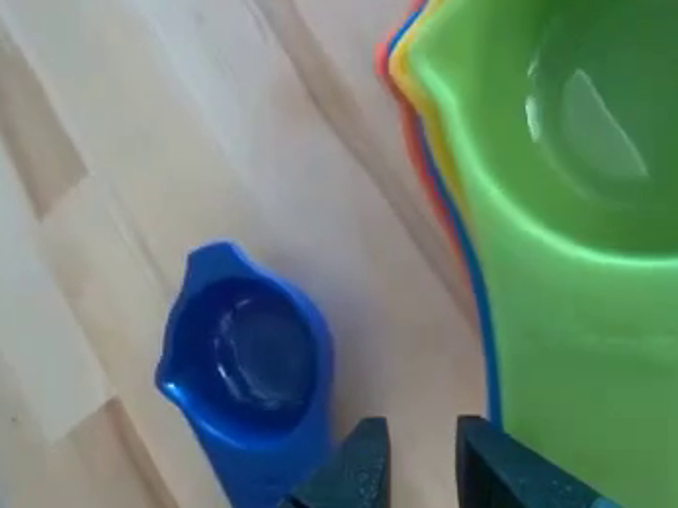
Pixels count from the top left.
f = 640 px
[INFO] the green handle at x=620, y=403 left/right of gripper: Right.
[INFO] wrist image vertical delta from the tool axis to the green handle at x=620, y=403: 0.3 inches up.
